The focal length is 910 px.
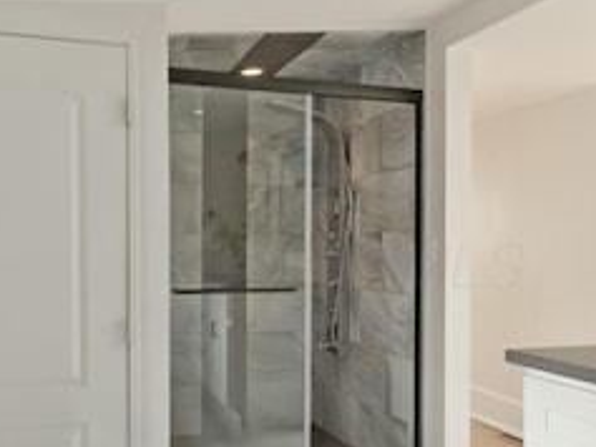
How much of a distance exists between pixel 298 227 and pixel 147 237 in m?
0.95

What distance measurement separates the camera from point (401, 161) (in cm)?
429

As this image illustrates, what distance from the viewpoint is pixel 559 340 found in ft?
17.3

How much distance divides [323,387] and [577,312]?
5.87ft

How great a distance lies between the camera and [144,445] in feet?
10.7

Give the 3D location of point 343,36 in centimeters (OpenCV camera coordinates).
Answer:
(22, -86, 424)

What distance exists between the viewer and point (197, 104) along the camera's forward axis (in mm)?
3891

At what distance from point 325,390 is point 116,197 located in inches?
57.4

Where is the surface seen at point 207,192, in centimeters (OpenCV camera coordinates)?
(-37, -13, 387)

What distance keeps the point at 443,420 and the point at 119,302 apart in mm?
1595

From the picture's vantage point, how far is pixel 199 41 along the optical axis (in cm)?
396

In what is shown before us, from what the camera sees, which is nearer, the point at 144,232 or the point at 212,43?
the point at 144,232

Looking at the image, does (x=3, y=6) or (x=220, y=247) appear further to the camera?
(x=220, y=247)

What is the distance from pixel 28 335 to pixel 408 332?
1799 mm

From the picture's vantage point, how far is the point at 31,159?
3158 mm

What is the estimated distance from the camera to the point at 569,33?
3.63 metres

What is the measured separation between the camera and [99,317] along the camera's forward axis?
10.6 feet

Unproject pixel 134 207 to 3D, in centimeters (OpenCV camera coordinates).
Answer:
(-57, -5, 327)

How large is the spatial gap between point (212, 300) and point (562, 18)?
1805 millimetres

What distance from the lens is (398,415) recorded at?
14.0 feet

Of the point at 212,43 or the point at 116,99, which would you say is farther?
the point at 212,43
